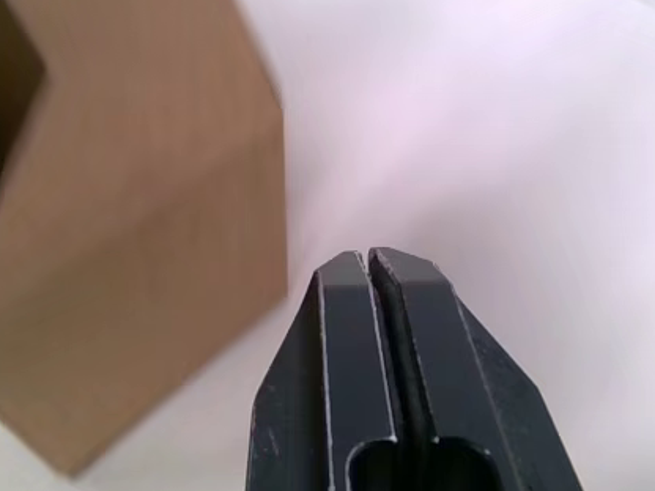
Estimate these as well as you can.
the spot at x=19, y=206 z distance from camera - 8.6 centimetres
